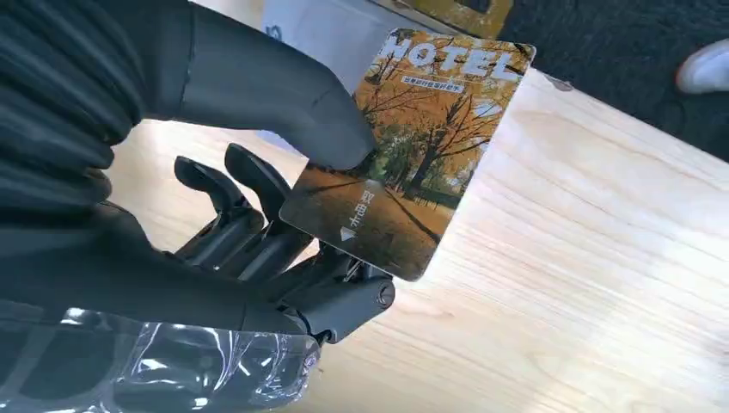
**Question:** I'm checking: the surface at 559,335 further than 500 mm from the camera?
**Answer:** no

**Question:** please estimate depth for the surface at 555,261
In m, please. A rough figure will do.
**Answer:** approx. 0.22 m

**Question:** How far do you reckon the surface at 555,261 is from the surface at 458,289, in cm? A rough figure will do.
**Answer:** approx. 6 cm

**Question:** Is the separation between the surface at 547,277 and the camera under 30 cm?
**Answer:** yes

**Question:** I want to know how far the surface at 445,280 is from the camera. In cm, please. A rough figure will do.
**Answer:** approx. 24 cm

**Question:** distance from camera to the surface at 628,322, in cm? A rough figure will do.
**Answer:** approx. 23 cm

